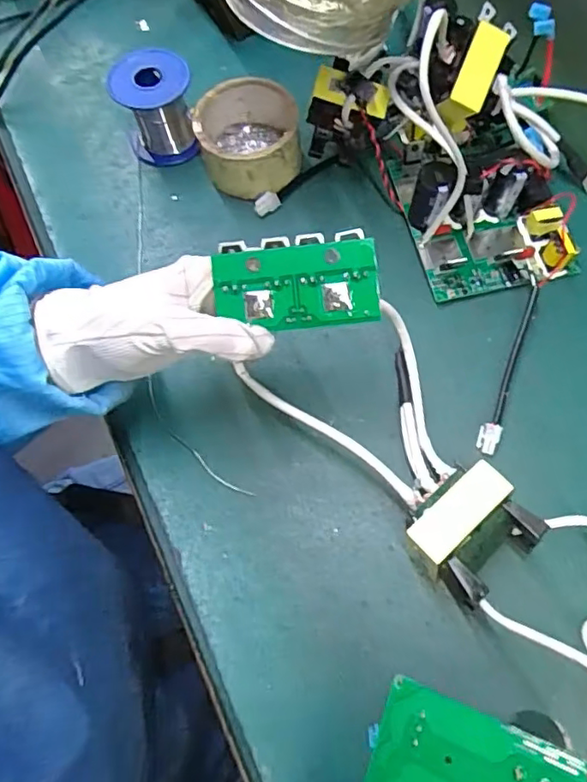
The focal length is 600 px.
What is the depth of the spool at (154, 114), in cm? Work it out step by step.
Opposite edges: (154, 49), (154, 166)
Physical size ≈ 10.0 cm
Size in the image = 166 - 49 = 117 px
Distance from the camera = focal length · physical size / size in the image = 600 · 10.0 / 117 = 51.3 cm
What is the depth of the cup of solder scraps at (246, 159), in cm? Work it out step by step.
Opposite edges: (247, 76), (247, 201)
Physical size ≈ 10.4 cm
Size in the image = 201 - 76 = 125 px
Distance from the camera = focal length · physical size / size in the image = 600 · 10.4 / 125 = 49.9 cm
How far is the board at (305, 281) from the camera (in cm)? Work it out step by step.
Opposite edges: (212, 293), (379, 276)
Physical size ≈ 9.3 cm
Size in the image = √((379 - 212)² + (293 - 276)²) = 168 px
Distance from the camera = focal length · physical size / size in the image = 600 · 9.3 / 168 = 33.2 cm
